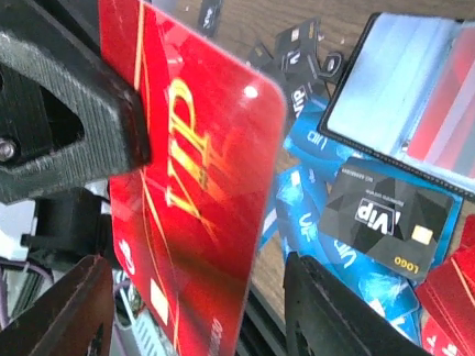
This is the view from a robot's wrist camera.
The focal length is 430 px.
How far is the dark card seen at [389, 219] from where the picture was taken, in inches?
10.8 inches.
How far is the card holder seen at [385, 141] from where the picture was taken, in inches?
11.3 inches.
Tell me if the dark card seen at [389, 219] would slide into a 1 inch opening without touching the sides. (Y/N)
N.
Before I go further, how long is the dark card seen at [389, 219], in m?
0.080 meters.
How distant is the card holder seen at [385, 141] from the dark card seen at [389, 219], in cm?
5.1 centimeters.
